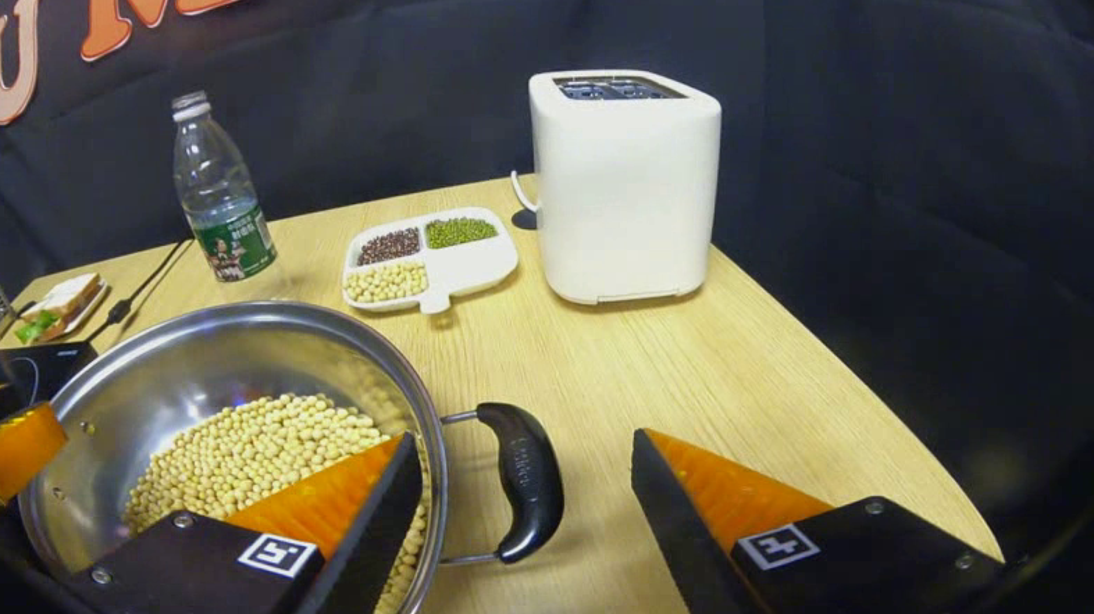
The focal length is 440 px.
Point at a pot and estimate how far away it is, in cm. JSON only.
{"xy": [228, 354], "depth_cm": 23.0}
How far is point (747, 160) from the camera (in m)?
0.696
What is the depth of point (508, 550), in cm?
10.4
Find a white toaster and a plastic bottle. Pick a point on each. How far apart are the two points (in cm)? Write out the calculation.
White toaster: at (623, 122), depth ≈ 24.8 cm
Plastic bottle: at (216, 192), depth ≈ 26.9 cm
Offset in the image plane ≈ 28.6 cm
Depth offset = 26.9 − 24.8 = 2.1 cm
Total distance = √(offset in the image plane² + depth offset²) = √(28.6² + 2.1²) = 28.7 cm
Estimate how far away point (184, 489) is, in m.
0.161
